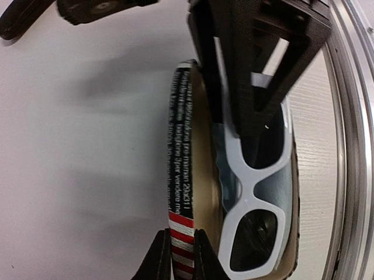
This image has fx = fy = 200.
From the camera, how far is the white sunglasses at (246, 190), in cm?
10.0 cm

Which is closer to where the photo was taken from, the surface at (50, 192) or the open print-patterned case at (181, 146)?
the open print-patterned case at (181, 146)

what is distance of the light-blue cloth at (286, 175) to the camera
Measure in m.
0.100 m

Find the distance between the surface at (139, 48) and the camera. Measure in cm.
18.3 cm

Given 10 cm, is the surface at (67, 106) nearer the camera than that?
no

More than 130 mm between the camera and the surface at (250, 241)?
no

